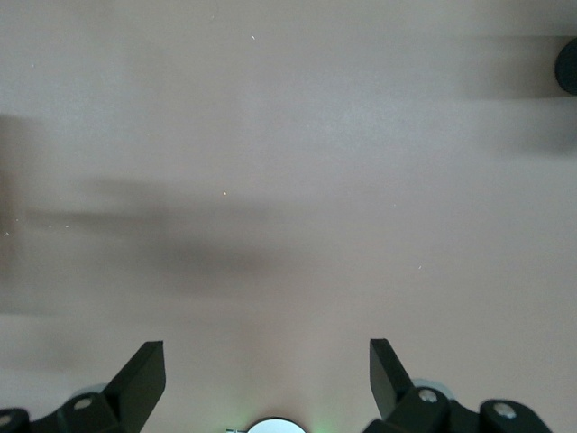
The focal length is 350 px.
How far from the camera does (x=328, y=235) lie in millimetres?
645

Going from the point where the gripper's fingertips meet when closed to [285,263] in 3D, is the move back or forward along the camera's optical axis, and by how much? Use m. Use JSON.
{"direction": "forward", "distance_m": 0.494}

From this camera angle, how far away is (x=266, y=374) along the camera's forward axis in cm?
70.1

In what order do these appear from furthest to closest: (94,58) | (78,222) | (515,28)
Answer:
(78,222), (94,58), (515,28)

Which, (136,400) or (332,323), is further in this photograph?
(332,323)

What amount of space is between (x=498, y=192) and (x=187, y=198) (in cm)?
56.2

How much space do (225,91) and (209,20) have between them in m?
0.119

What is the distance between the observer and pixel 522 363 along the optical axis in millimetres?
673

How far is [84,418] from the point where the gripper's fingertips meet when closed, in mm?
82

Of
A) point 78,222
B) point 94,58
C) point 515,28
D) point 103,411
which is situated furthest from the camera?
point 78,222

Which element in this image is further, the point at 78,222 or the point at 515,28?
the point at 78,222

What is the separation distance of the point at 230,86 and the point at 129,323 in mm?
500

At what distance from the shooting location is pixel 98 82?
613 millimetres

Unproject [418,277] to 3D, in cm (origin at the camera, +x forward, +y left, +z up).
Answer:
(65.1, -23.9, -11.1)

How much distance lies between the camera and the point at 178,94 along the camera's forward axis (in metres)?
0.611

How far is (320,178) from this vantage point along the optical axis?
0.627 meters

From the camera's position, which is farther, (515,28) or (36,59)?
(36,59)

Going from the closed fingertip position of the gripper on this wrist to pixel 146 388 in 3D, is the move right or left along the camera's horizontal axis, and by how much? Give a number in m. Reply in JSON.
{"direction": "left", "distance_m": 0.044}

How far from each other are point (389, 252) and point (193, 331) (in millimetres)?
413

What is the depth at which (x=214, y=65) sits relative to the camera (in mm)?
600

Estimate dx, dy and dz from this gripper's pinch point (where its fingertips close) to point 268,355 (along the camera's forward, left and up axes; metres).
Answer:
(0.530, 0.034, -0.215)

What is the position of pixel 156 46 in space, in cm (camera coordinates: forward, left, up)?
(59.9, 23.2, 29.6)

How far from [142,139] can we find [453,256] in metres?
0.606

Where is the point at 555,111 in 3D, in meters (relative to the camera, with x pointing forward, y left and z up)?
(0.589, -0.452, 0.182)

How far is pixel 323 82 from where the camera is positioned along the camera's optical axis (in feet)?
1.962

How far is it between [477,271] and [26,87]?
2.906 ft

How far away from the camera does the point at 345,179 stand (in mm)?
625
